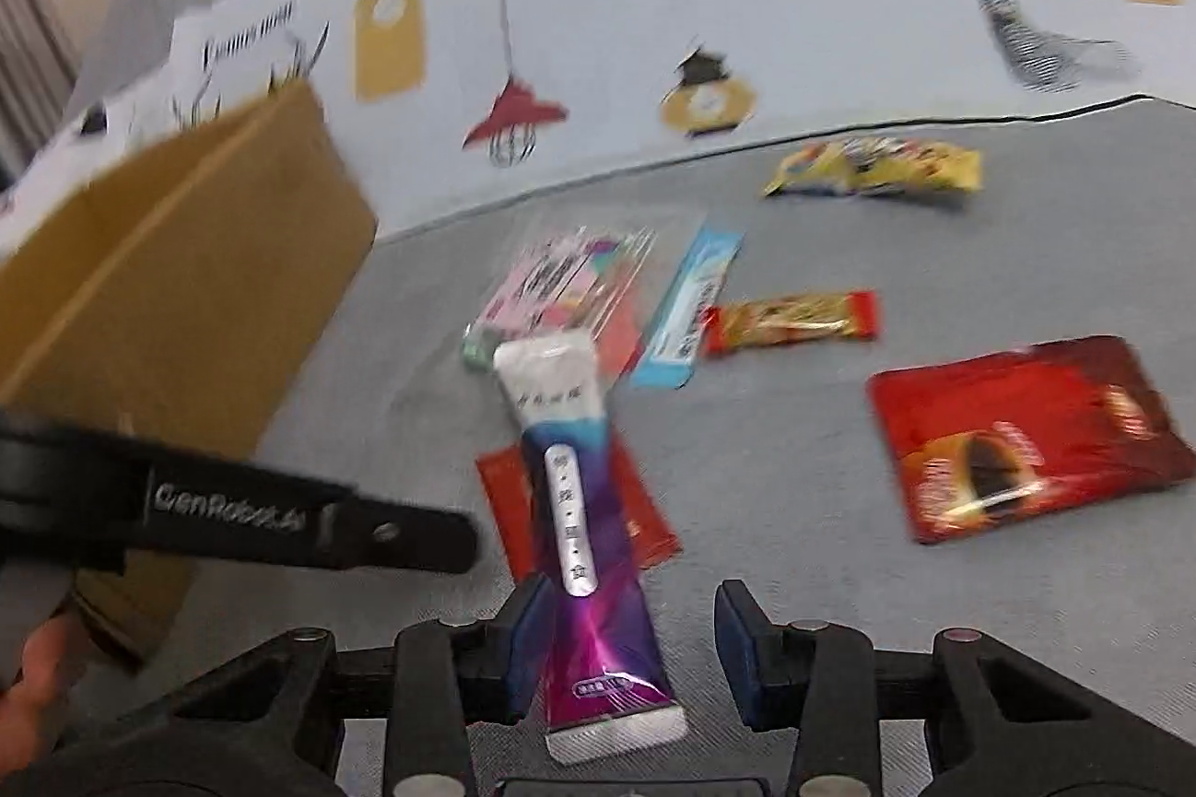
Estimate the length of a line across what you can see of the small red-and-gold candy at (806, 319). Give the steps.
Physical size ≈ 7.4 cm
Edges: (705, 330), (879, 312)
Size in the image = √((879 - 705)² + (330 - 312)²) = 175 px
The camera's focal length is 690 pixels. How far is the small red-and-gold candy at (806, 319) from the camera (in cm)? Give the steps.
Distance from the camera = focal length · physical size / size in the image = 690 · 7.4 / 175 = 29.2 cm
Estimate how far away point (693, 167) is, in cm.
39.0
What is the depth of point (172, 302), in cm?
26.9
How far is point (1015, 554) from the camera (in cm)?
19.0
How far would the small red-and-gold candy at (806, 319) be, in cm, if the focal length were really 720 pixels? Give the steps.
Distance from the camera = focal length · physical size / size in the image = 720 · 7.4 / 175 = 30.4 cm
